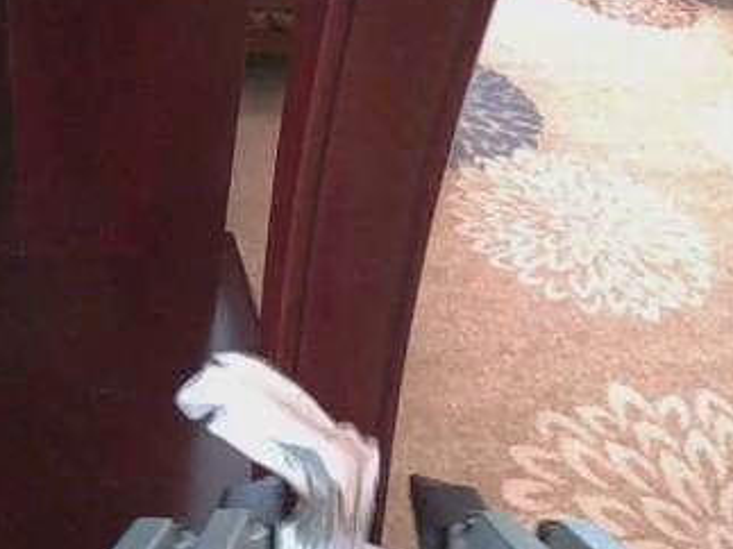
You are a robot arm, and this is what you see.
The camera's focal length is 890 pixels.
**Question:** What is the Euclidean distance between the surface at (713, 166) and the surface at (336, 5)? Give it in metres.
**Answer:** ~1.103 m

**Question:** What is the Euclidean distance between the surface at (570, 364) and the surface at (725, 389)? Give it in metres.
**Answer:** ~0.162 m

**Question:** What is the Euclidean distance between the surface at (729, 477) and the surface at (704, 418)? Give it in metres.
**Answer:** ~0.073 m

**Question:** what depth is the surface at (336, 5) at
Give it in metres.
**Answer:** ~0.326 m

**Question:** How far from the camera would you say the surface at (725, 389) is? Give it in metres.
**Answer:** ~0.923 m

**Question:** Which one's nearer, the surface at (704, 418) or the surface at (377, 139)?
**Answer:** the surface at (377, 139)

